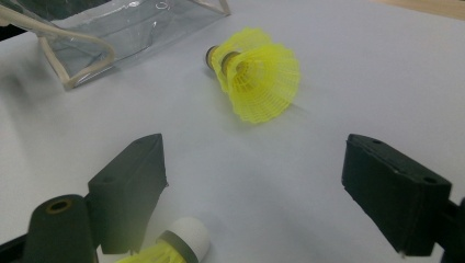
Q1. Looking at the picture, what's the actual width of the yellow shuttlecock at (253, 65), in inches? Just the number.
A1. 2.4

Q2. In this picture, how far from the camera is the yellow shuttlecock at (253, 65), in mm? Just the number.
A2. 223

